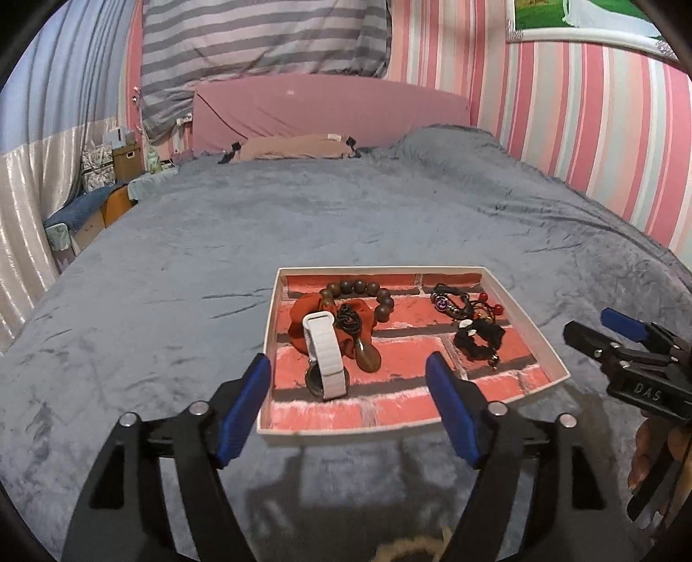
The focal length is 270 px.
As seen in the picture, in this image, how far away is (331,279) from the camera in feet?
1.24

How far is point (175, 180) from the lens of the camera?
3.106ft

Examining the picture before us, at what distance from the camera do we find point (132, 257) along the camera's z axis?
16.75 inches

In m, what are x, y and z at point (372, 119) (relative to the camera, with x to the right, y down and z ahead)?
(0.169, -1.099, 1.534)

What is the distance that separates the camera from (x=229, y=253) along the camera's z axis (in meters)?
0.46

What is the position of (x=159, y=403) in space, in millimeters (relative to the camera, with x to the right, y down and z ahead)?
(-193, 124, 203)

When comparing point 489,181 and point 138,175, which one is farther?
point 138,175

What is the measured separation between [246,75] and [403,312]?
184.8 cm

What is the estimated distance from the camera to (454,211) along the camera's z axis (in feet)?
2.41

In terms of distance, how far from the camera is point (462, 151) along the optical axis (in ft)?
3.89

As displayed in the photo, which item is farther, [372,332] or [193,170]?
[193,170]

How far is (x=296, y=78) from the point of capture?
4.398ft

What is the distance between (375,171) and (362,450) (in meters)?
1.09

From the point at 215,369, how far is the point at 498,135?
198.3 cm

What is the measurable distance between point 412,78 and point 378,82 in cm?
30.8

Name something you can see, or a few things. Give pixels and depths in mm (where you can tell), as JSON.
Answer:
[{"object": "black scrunchie", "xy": [478, 340], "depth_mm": 311}, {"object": "bedside shelf", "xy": [147, 186], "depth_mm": 1279}, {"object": "shallow white tray", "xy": [526, 318], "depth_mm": 305}, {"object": "orange scrunchie", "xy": [298, 334], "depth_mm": 280}, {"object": "white-strap watch", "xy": [323, 361], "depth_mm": 221}, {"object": "striped pink wall", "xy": [584, 130]}]

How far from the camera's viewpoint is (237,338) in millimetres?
293
